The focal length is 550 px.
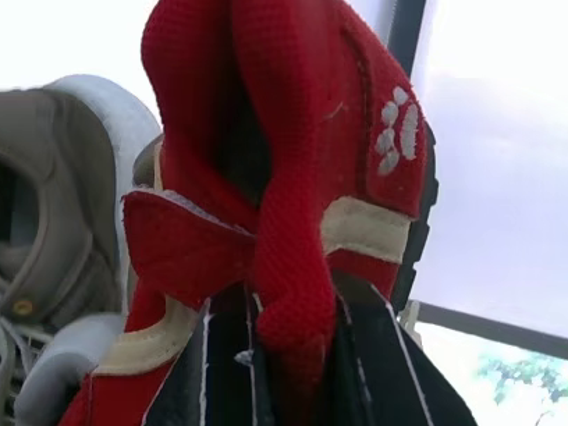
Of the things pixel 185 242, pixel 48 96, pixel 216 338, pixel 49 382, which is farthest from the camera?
pixel 48 96

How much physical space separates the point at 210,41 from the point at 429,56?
0.672 m

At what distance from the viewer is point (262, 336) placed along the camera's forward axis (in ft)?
0.227

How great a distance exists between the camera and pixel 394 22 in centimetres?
71.6

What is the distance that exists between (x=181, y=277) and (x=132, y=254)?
0.011 metres

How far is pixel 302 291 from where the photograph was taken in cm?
7.1

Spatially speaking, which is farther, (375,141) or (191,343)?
(375,141)

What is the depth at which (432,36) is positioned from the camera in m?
0.705

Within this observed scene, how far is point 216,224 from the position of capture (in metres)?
0.096

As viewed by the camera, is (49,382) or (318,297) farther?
(49,382)

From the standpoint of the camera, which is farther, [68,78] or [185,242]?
[68,78]

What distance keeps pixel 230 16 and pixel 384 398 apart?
59mm

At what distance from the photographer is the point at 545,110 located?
2.252 feet

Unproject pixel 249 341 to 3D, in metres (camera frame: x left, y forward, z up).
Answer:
(0.004, 0.067, -0.016)

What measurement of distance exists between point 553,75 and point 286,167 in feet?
2.284

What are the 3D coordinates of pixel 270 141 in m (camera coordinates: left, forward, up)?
(0.002, 0.086, 0.011)

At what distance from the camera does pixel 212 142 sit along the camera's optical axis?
99 millimetres

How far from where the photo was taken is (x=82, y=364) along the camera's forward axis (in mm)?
163

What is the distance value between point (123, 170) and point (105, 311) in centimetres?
7.2

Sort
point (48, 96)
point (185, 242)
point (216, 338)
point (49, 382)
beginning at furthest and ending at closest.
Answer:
point (48, 96)
point (49, 382)
point (185, 242)
point (216, 338)

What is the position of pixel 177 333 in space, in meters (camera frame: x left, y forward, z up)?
(0.022, 0.111, -0.025)

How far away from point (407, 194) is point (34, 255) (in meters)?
0.195

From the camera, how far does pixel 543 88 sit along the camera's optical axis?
68.5 cm
